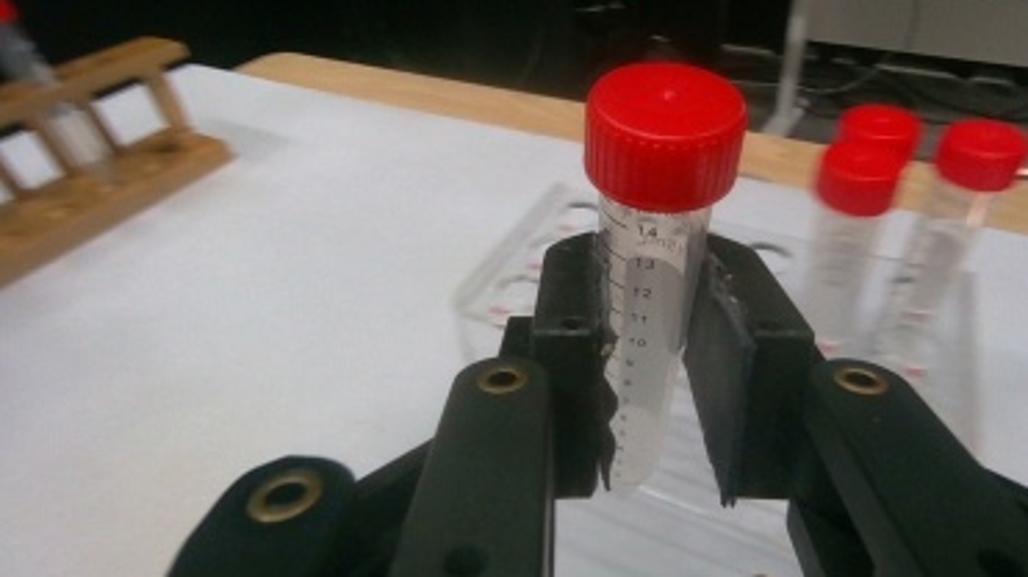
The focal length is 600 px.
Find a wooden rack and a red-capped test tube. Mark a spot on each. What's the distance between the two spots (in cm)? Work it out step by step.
Wooden rack: at (59, 212), depth ≈ 36.3 cm
Red-capped test tube: at (666, 109), depth ≈ 6.3 cm
Gap across the image ≈ 32.9 cm
Depth gap = 36.3 - 6.3 = 30.0 cm
Total distance = √(gap across the image² + depth gap²) = √(32.9² + 30.0²) = 44.5 cm
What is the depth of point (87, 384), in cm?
27.5
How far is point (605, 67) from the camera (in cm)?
191.4
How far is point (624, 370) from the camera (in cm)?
8.8
